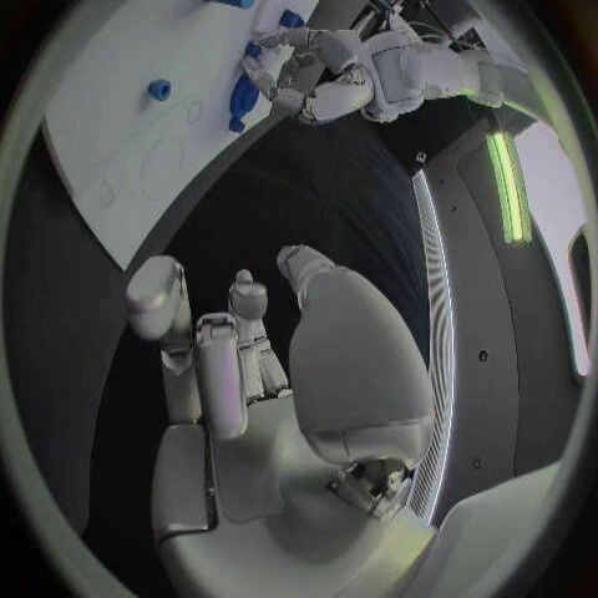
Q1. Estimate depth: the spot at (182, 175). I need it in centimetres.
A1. roughly 17.0 cm

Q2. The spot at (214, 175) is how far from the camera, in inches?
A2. roughly 11.2 in

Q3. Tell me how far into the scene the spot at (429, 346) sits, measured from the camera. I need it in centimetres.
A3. roughly 150.9 cm

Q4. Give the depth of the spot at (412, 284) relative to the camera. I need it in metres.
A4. roughly 1.469 m

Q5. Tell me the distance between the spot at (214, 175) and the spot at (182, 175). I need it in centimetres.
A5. roughly 13.6 cm

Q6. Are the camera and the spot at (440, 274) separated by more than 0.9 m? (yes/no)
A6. yes

